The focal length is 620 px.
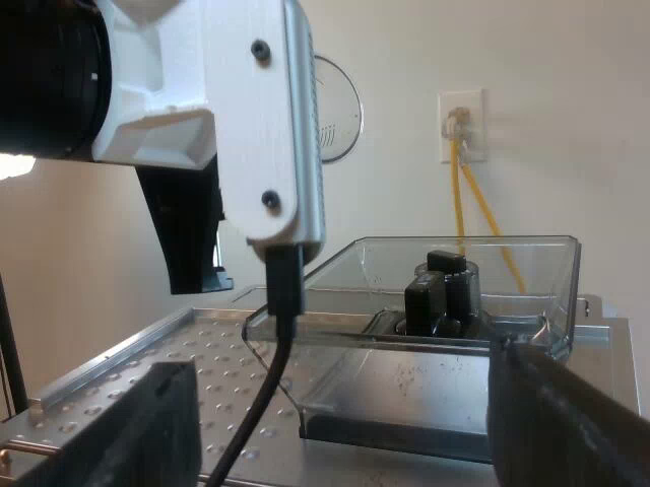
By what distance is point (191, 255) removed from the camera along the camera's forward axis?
26.4 cm

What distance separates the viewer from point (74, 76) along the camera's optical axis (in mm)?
214

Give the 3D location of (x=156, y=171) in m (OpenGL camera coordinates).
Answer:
(-0.072, 0.034, -0.254)

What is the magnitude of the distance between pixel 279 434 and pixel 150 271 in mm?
1110

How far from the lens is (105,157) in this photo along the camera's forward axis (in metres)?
0.221

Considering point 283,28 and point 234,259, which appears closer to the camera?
point 283,28

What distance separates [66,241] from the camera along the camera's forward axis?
4.561 ft

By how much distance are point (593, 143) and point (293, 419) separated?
86.5 centimetres

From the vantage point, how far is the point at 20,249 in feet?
4.720

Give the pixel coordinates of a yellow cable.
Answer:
(483, 209)

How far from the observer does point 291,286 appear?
19.7 centimetres

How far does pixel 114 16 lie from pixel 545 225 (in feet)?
3.079

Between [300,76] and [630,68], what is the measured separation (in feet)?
3.057

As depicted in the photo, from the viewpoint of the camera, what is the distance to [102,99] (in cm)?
21.9

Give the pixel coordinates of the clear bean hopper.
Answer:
[457,294]

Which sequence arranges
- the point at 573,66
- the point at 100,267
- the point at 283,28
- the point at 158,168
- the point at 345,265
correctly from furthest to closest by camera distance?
the point at 100,267, the point at 573,66, the point at 345,265, the point at 158,168, the point at 283,28

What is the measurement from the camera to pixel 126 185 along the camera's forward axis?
131.0 centimetres

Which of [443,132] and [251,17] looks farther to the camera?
[443,132]

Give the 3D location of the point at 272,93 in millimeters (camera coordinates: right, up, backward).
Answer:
(-19, 49, -188)

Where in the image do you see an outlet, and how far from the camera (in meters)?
(459, 126), 1.044 meters
